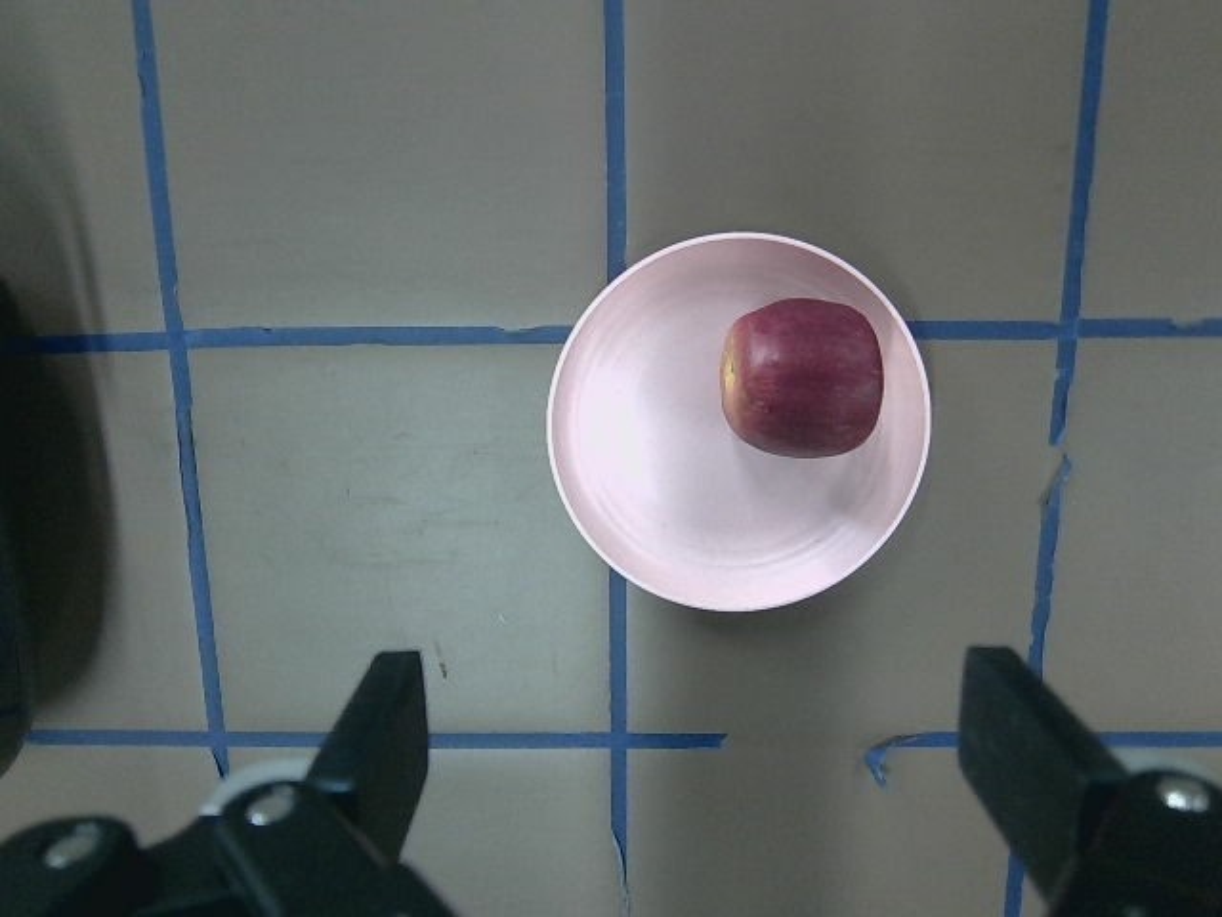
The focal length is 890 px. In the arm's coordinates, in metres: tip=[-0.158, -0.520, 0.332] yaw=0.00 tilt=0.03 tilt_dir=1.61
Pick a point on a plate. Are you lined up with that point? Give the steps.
Plate: pixel (650, 497)
Spot straight below the gripper: (663, 423)
Offset right in the picture ≈ -0.007 m
Offset up in the picture ≈ -0.040 m
Picture right, in the arm's axes = (cos(yaw), sin(yaw)) = (cos(0.00), sin(0.00)) = (1.000, 0.000)
Picture up, in the arm's axes = (-sin(yaw), cos(yaw)) = (0.000, 1.000)
Move = offset right × picture right + offset up × picture up = -0.007 × (1.000, 0.000) + (-0.040) × (0.000, 1.000) = (-0.007, -0.040) m
Goal = tip + move = (-0.158, -0.520) + (-0.007, -0.040) = (-0.165, -0.560) m
Distance to move = √((-0.007)² + (-0.040)²) = 0.041 m
Lined up (within 0.02 m)? 0.041 ≥ 0.02, so no
